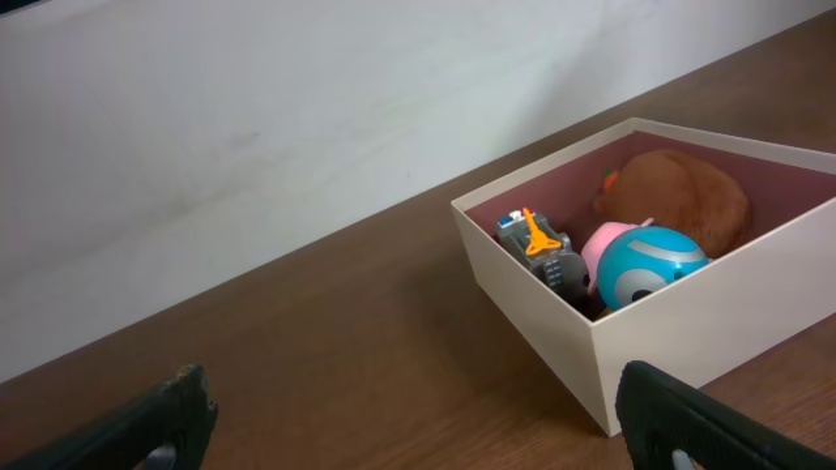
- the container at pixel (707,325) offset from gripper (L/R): 0.154 m to the right
